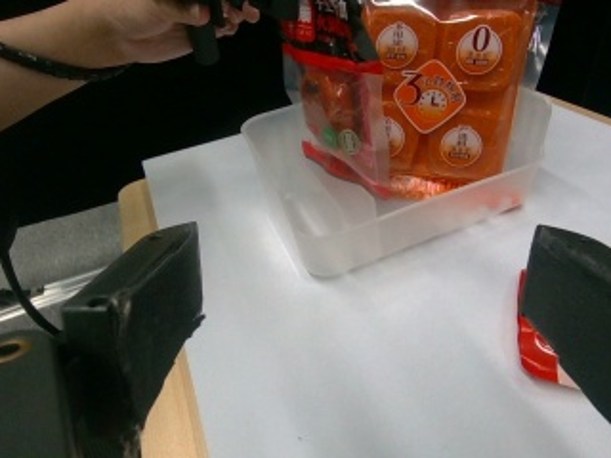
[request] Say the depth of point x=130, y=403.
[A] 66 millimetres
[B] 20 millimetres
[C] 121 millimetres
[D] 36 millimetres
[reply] A
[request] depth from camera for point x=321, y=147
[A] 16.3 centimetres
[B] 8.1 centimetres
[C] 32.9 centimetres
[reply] C
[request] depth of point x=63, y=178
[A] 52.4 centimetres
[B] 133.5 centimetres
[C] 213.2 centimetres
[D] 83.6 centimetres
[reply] B
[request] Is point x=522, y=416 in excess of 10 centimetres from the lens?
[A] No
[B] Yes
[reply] B
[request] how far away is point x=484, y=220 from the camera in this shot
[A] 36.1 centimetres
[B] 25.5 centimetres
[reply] A
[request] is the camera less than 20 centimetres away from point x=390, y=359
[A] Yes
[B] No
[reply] B
